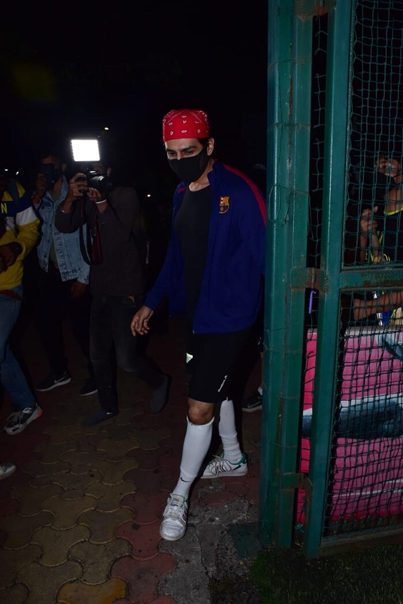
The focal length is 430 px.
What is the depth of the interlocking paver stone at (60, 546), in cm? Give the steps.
Edges: (32, 540), (87, 540)
Actual size ~ 32.9 cm
Apparent size = 87 - 32 = 55 px
Depth = focal length * actual size / apparent size = 430 * 32.9 / 55 = 257.2 cm
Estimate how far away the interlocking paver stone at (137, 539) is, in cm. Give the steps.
Edges: (117, 536), (159, 536)
Actual size ~ 25.0 cm
Apparent size = 159 - 117 = 42 px
Depth = focal length * actual size / apparent size = 430 * 25.0 / 42 = 256.0 cm
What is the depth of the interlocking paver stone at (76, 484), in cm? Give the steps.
Edges: (57, 484), (101, 477)
Actual size ~ 32.5 cm
Apparent size = sqrt((101 - 57)**2 + (484 - 477)**2) = 45 px
Depth = focal length * actual size / apparent size = 430 * 32.5 / 45 = 310.6 cm
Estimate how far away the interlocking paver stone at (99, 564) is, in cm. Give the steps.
Edges: (69, 553), (128, 553)
Actual size ~ 33.1 cm
Apparent size = 128 - 69 = 59 px
Depth = focal length * actual size / apparent size = 430 * 33.1 / 59 = 241.2 cm
